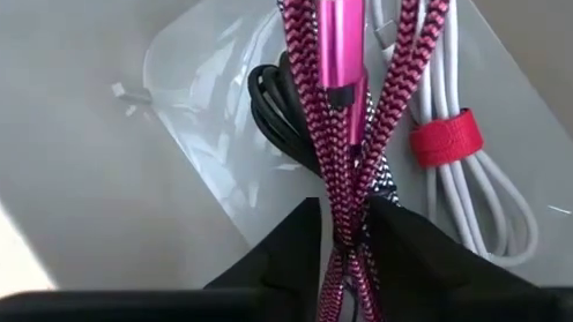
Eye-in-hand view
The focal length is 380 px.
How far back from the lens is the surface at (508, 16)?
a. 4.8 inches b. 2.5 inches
a

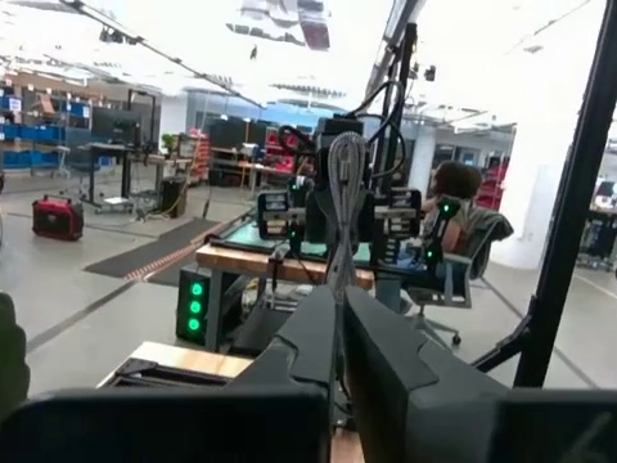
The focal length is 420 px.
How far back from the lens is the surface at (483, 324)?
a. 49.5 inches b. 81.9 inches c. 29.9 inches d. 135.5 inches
d

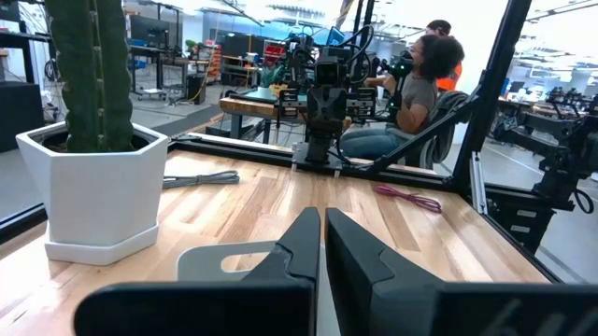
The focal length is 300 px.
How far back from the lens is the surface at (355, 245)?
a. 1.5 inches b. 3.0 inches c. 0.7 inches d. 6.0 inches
b

